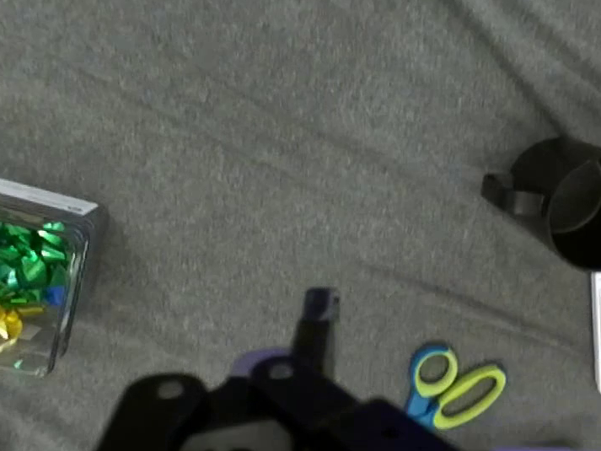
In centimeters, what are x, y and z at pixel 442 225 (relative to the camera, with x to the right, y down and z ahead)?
(11.4, 0.0, 48.9)

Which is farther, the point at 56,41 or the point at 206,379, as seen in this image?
the point at 206,379

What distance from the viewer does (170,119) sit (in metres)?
0.475

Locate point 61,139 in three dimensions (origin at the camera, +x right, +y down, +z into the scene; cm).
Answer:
(-17.0, -6.2, 48.3)

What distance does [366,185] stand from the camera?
482mm

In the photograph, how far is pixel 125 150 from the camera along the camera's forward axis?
483 millimetres

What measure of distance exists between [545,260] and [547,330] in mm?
65

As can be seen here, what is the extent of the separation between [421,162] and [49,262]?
0.269 meters

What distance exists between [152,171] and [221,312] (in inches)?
4.81

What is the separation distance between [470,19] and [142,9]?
0.232 m

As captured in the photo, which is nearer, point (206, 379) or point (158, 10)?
point (158, 10)

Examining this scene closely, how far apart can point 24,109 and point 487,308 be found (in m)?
0.385

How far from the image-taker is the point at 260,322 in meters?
0.513

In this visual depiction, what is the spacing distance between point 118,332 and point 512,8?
39.3cm

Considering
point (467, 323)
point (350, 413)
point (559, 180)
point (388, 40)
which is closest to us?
point (350, 413)

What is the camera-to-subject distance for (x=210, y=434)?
109 millimetres

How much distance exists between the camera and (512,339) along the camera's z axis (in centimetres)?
51.7

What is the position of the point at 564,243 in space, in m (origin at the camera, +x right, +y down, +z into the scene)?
(0.193, 0.013, 0.432)

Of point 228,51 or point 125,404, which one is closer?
point 125,404

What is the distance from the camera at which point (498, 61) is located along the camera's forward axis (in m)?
0.456

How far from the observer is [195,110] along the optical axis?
473 millimetres

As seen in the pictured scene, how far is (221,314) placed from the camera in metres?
0.512

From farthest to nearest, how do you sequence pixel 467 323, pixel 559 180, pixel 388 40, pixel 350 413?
pixel 467 323
pixel 388 40
pixel 559 180
pixel 350 413
